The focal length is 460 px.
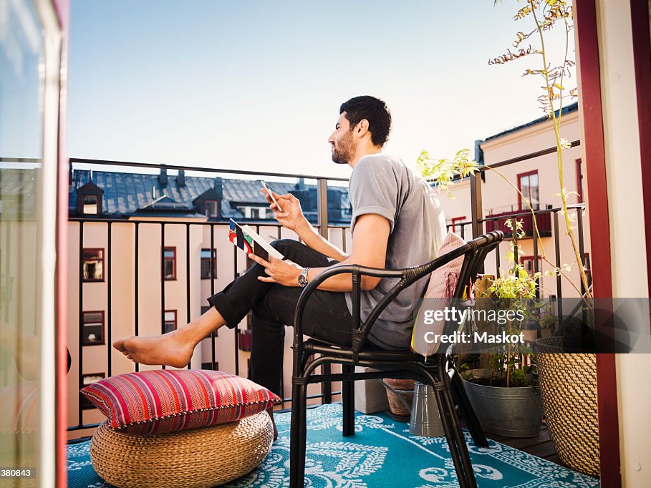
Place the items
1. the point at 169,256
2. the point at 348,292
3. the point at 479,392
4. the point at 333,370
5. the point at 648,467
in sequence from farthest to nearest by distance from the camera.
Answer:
the point at 169,256
the point at 333,370
the point at 479,392
the point at 348,292
the point at 648,467

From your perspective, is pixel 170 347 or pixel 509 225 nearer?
pixel 170 347

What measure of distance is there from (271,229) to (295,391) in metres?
17.3

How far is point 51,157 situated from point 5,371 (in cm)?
26

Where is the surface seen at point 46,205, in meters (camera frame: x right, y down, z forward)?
(-0.34, -0.05, 0.57)

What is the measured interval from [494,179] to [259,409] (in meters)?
13.9

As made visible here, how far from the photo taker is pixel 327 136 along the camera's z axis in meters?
1.85

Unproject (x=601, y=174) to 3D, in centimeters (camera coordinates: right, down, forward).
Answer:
(71, -18, 116)

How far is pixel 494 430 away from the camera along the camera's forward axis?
6.29ft

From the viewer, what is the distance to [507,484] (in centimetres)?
144

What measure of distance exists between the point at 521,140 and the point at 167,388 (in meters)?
14.1

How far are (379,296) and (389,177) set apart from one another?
1.21ft

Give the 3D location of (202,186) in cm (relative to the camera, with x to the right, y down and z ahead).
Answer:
(-532, -250, 2005)

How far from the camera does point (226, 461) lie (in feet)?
4.78

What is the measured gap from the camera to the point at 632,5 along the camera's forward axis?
110cm

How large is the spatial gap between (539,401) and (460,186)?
1262 cm

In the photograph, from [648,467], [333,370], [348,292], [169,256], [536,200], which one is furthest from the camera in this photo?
[169,256]

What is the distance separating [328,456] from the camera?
1.73 m

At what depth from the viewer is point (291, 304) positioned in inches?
61.9

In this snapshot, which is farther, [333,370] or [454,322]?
[333,370]

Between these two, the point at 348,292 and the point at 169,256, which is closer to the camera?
the point at 348,292

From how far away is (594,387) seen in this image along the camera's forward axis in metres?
1.48

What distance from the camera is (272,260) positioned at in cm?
153
